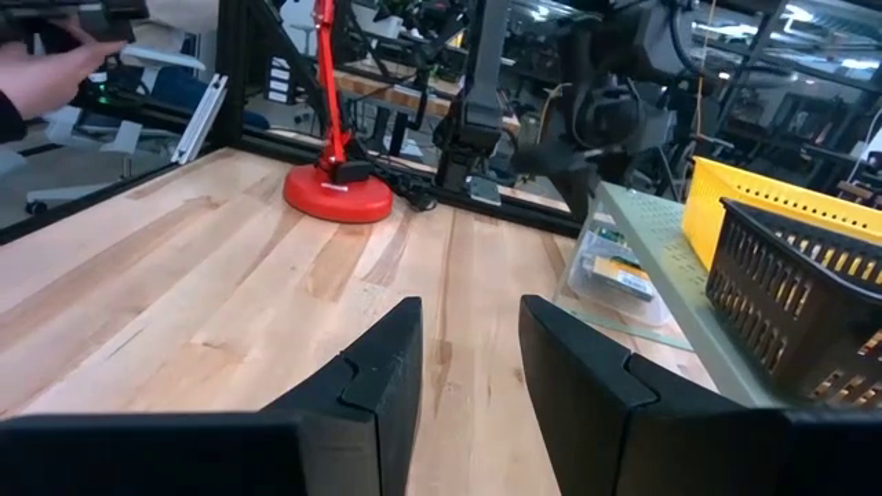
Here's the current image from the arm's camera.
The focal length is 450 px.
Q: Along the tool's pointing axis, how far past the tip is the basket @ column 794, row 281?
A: 6.0 cm.
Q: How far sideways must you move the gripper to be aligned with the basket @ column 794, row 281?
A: 12.7 cm right.
